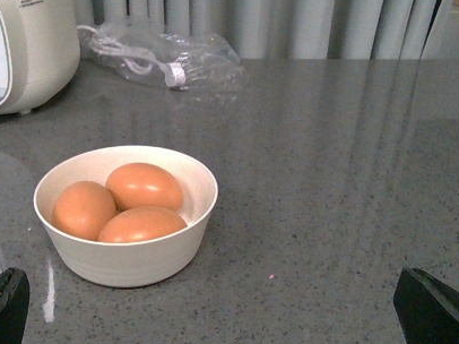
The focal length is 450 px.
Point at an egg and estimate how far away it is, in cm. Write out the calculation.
Position in the image: (137, 185)
Endpoints: (106, 186), (181, 187)
Span in the image = sqrt((181 - 106)^2 + (187 - 186)^2) = 75 px
True span: about 5.3 cm
Depth = focal length * true span / span in the image = 450 * 5.3 / 75 = 31.8 cm
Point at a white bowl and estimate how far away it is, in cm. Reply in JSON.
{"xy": [137, 264], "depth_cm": 25.7}
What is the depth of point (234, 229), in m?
0.332
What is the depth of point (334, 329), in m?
0.250
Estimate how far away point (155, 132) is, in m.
0.482
